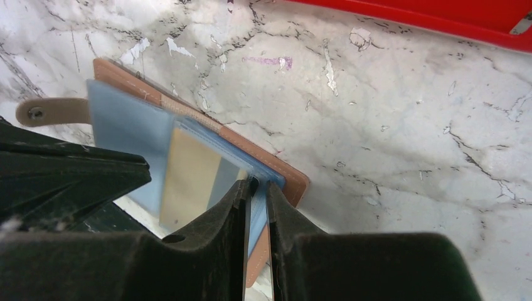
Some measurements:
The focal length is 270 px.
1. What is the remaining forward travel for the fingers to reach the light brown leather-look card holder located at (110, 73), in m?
0.076 metres
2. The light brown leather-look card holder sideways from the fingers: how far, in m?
Left 0.101 metres
